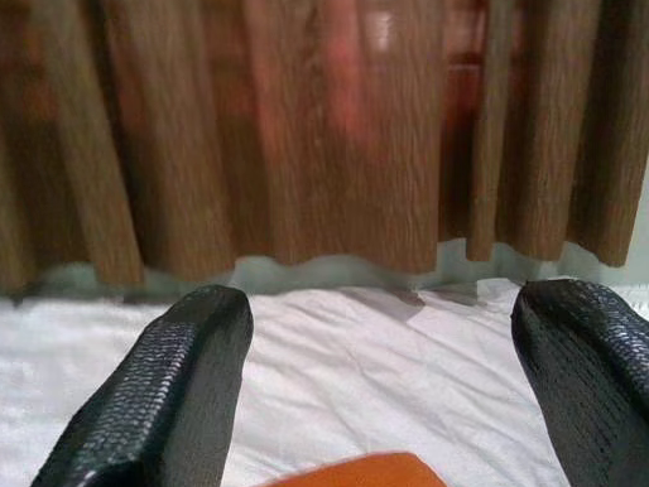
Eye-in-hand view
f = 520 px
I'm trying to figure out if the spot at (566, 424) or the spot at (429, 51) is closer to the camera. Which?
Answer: the spot at (566, 424)
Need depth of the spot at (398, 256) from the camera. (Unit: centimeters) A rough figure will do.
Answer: 86cm
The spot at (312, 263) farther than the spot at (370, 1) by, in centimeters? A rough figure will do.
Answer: 20cm
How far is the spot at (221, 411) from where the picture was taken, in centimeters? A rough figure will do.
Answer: 8cm
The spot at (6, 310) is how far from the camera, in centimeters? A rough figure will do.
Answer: 90cm
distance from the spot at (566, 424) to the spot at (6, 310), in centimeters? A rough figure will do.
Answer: 102cm
